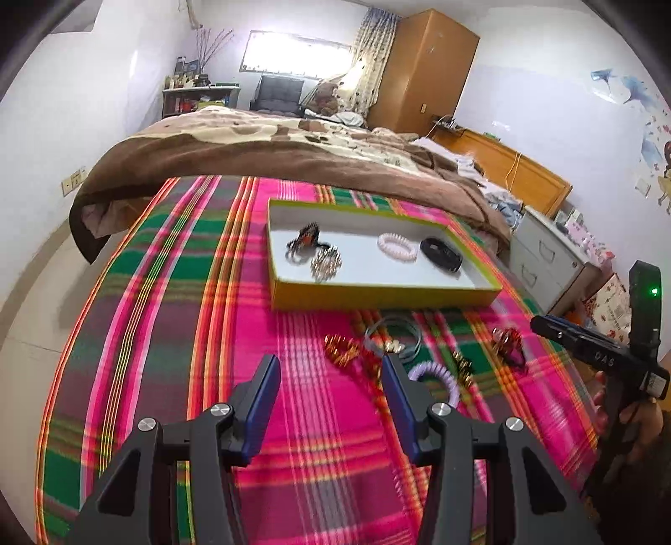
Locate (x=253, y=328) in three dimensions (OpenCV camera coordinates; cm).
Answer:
(-6.1, 2.7, 19.0)

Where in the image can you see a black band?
(440, 253)

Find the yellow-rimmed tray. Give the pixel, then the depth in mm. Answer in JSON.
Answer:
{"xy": [377, 291], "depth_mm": 218}

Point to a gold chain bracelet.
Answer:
(326, 263)

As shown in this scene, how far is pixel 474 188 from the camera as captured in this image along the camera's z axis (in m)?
1.149

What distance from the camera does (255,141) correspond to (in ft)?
2.306

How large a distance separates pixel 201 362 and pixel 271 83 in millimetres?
2909

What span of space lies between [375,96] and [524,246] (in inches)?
93.45

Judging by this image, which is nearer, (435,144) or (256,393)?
(256,393)

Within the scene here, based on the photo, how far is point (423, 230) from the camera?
371 mm

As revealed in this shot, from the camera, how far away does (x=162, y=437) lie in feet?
0.200

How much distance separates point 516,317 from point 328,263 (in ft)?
0.910

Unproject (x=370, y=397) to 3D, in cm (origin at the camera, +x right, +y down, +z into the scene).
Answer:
(2.7, 7.5, 17.3)

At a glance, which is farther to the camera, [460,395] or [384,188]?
[384,188]

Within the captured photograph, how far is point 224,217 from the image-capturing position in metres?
0.295

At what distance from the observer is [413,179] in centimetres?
88.5

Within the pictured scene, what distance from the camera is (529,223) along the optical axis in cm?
88.4

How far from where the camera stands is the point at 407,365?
20.2 cm

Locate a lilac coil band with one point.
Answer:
(434,377)

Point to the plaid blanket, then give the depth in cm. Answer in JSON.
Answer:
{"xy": [176, 318], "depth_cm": 17.5}

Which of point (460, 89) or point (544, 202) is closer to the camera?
point (544, 202)

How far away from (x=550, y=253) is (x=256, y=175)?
3.794 ft

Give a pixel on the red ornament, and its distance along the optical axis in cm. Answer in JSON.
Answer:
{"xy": [508, 339], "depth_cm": 23.6}
